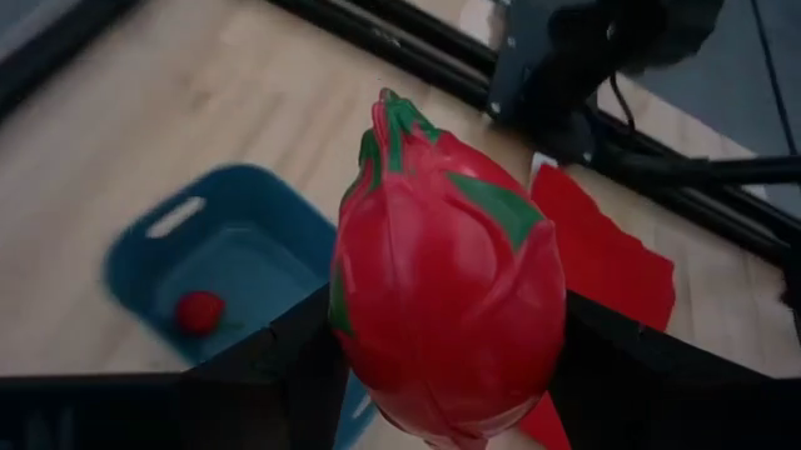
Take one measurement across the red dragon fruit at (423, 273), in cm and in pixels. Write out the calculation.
Real span ≈ 4.6 cm
Edge pixels: (336, 245), (565, 319)
Apparent span = √((565 - 336)² + (319 - 245)²) = 241 px
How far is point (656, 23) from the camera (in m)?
0.28
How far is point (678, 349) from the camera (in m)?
0.07
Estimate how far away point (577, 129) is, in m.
0.41
